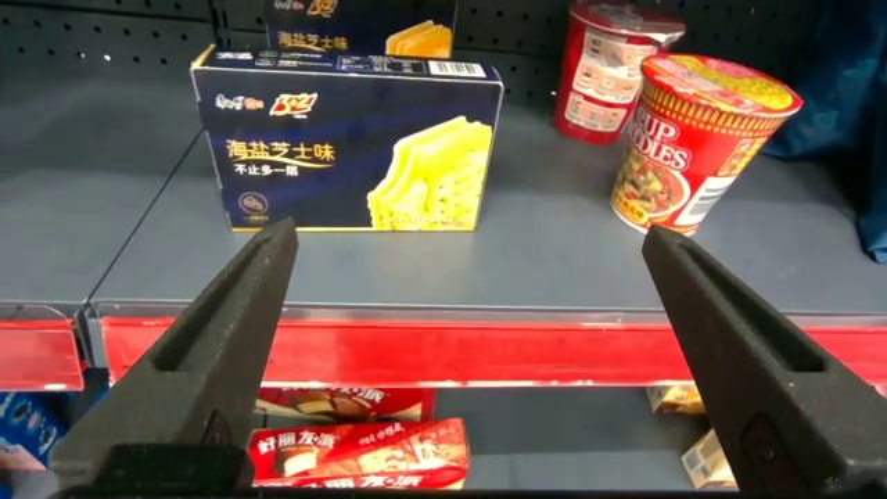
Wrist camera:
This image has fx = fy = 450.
Straight-line distance, the can at pixel (715, 106) to the blue box at pixel (32, 430): seventy-two centimetres.
The waffle box at pixel (352, 136) and the orange box at pixel (395, 455) are thirty-eight centimetres apart.
A grasp on the waffle box at pixel (352, 136) requires a jaw opening of about ten centimetres.
